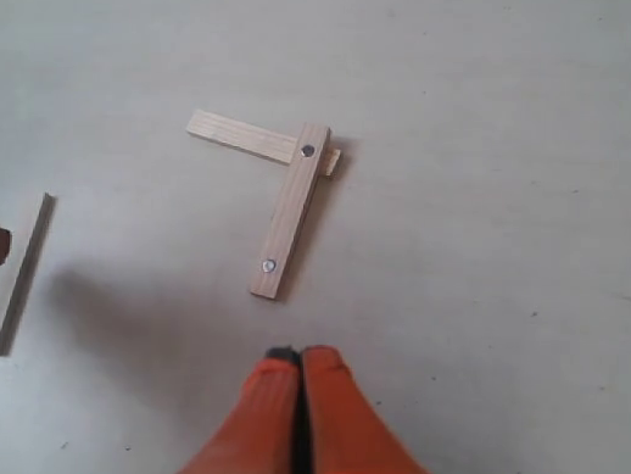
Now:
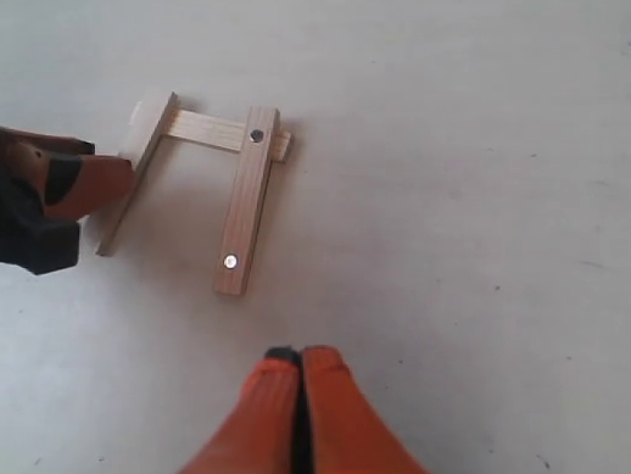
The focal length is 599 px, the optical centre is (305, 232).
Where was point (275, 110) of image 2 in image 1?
[328, 128]
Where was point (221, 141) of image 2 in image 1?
[272, 153]
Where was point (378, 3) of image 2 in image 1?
[433, 38]
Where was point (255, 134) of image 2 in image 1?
[306, 149]
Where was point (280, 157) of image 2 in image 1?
[328, 172]
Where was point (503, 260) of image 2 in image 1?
[541, 288]
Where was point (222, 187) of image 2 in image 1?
[269, 196]
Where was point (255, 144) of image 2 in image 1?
[305, 158]
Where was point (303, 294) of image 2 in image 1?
[340, 304]
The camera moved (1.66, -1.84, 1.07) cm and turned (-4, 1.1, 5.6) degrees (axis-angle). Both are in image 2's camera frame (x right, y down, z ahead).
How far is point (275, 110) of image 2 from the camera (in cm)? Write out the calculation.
Match in image 1: (328, 128)
Lens distortion: small
With the camera's turn undone = (328, 128) rotated by (4, -1.1, -5.6) degrees = (304, 83)
Disparity in x = 304 − 275 = 29 px
Pixels from centre = 304 − 305 = -1 px
Depth = (focal length × move right − pixels from centre × move ahead) ÷ disparity = (599 × 1.66 − (-1) × 1.07) ÷ 29 = (994.34 − (-1.07)) ÷ 29 = 995.41 ÷ 29 = 34.3 cm
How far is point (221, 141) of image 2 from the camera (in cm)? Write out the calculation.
Match in image 1: (272, 153)
Lens distortion: small
With the camera's turn undone = (272, 153) rotated by (4, -1.1, -5.6) degrees = (250, 114)
Disparity in x = 250 − 221 = 29 px
Pixels from centre = 250 − 305 = -55 px
Depth = (focal length × move right − pixels from centre × move ahead) ÷ disparity = (599 × 1.66 − (-55) × 1.07) ÷ 29 = (994.34 − (-58.85)) ÷ 29 = 1053.19 ÷ 29 = 36.3 cm
